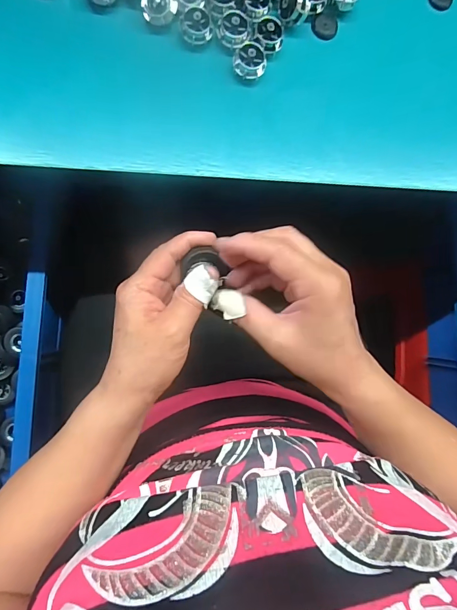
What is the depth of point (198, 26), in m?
0.269
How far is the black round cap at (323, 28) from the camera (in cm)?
30.1
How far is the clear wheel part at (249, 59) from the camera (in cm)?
28.1
